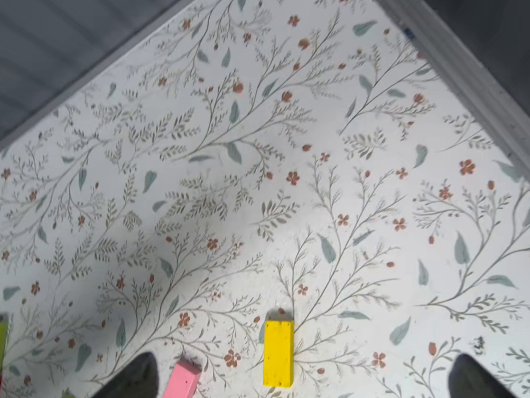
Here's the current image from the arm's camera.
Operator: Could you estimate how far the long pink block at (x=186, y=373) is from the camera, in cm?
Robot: 36.1
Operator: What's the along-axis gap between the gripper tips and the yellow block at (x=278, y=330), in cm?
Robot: 18.4
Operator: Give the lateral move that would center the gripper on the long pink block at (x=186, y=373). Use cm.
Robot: 13.8 to the left
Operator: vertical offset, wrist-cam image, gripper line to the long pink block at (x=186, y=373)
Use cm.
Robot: 24.8 down
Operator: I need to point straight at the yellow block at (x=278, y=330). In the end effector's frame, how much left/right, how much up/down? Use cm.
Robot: 3.3 to the left / 19.6 down
